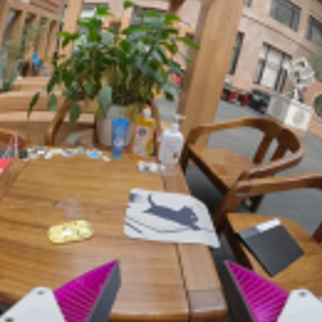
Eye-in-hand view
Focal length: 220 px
> From the camera, how far is the spot at pixel (318, 318)?
About 5.6 cm
> distance from camera to the pale mouse mat at pixel (167, 219)?
About 57.7 cm
> How far off is the wooden table at pixel (43, 256) from whoever took this picture?
About 38.8 cm
> What is the Euclidean distance between the wooden table at pixel (43, 256) and the pale mouse mat at pixel (167, 219)?
About 33.8 cm
> Find the distance between the spot at pixel (70, 249) and the camera.
About 42.7 cm
